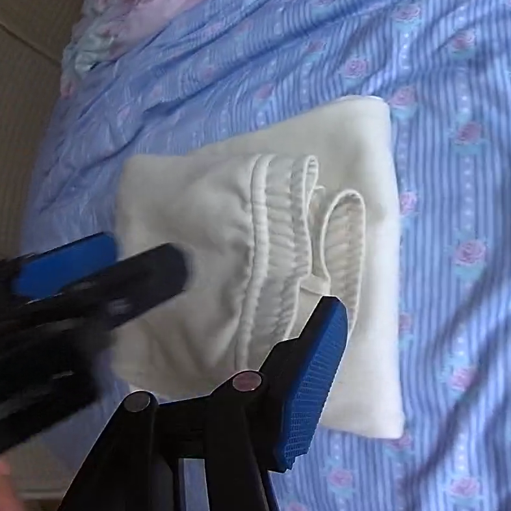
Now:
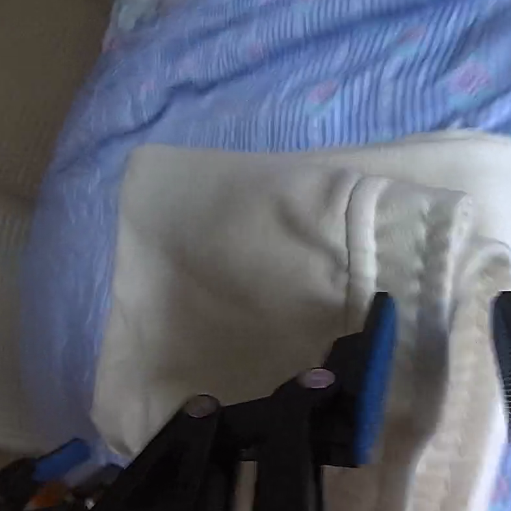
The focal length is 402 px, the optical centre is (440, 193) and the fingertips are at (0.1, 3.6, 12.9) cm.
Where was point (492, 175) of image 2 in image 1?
[364, 117]
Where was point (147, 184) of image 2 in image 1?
[138, 188]
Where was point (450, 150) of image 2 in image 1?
[338, 109]
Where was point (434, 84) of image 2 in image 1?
[334, 74]
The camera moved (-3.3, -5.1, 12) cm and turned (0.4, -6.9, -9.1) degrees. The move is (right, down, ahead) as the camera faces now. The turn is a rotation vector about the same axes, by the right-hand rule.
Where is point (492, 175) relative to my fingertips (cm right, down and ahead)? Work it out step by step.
In image 1: (364, 117)
Lens distortion: small
Corrected for the turn = (364, 117) rotated by (-0.4, 6.9, 9.1) degrees = (426, 114)
Parallax in x = 426 − 492 = -66 px
Pixels from centre = 426 − 440 = -14 px
Depth = (focal length × move right − pixels from centre × move ahead) / parallax = (402 × (-3.3) − (-14) × 12) / (-66) = (-1326.6 − (-168)) / (-66) = -1158.6 / (-66) = 17.6 cm
Right of the camera = (x − centre x) × depth / focal length = (492 − 440) × 17.6 / 402 = 2.3 cm
Down from the camera = (y − centre y) × depth / focal length = (175 − 193) × 17.6 / 402 = -0.8 cm
From the fingertips = (right, down, depth) − fingertips = (2.3, -0.8, 17.6) − (0.1, 3.6, 12.9) = (2.2, -4.4, 4.7) cm
Would the fingertips close on that exact spot? no
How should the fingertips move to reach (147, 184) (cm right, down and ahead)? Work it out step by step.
In image 1: (138, 188)
Lens distortion: too large to triangulate
Depth by eye ≈ 21.8 cm
Right of the camera ≈ -19.8 cm
Down from the camera ≈ -0.6 cm
From the fingertips = (right, down, depth) − fingertips = (-19.8, -0.6, 21.8) − (0.1, 3.6, 12.9) = (-19.9, -4.2, 8.9) cm
Would the fingertips close on that exact spot? no
